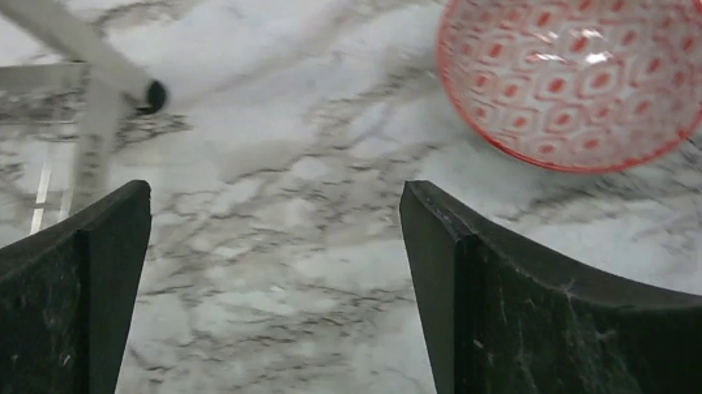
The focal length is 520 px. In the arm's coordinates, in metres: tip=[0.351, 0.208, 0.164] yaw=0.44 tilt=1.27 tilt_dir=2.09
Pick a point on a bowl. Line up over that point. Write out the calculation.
Bowl: at (577, 46)
Going straight down, the gripper lands at: (352, 256)
Offset right in the picture ≈ 0.130 m
Offset up in the picture ≈ 0.102 m
Picture right, in the arm's axes = (cos(yaw), sin(yaw)) = (cos(0.44), sin(0.44)) = (0.905, 0.426)
Picture up, in the arm's axes = (-sin(yaw), cos(yaw)) = (-0.426, 0.905)
Move = offset right × picture right + offset up × picture up = 0.130 × (0.905, 0.426) + 0.102 × (-0.426, 0.905) = (0.074, 0.148) m
Target = tip + move = (0.351, 0.208) + (0.074, 0.148) = (0.425, 0.356) m
Length of the move = √(0.074² + 0.148²) = 0.165 m
Lined up before moving (within 0.02 m)? 0.165 ≥ 0.02, so no
